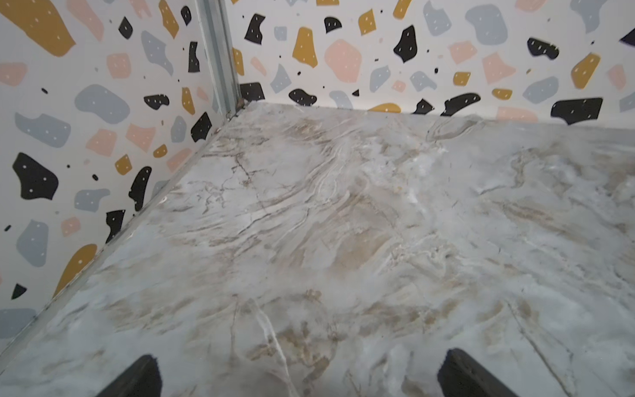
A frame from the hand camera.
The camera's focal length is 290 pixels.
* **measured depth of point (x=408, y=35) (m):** 0.422
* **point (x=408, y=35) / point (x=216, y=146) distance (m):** 0.305
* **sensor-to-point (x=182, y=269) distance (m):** 0.239
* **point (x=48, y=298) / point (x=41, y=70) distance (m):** 0.198
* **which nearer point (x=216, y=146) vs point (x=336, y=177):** point (x=336, y=177)
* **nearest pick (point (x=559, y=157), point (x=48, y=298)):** point (x=48, y=298)
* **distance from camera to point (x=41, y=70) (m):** 0.246
